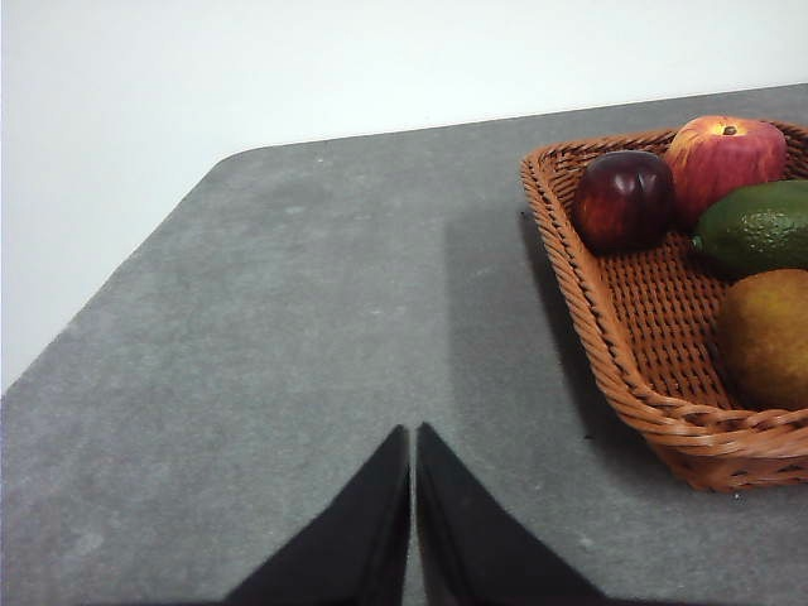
<question>Which half of the photo, left or right, would you crop off to keep the yellowish fruit?</question>
<answer>left</answer>
<question>Is the yellowish fruit's center x pixel coordinate greater than the dark purple fruit seen at (624, 200)'s?</question>
<answer>yes</answer>
<question>In OpenGL-style texture coordinates with v = 0 at the bottom of the image, which has the greater v, the yellowish fruit or the dark purple fruit seen at (624, 200)?</question>
<answer>the dark purple fruit</answer>
<question>Moving at the same steady speed straight from the camera, which could the gripper reach last, the dark purple fruit seen at (624, 200) or the yellowish fruit?</question>
<answer>the dark purple fruit</answer>
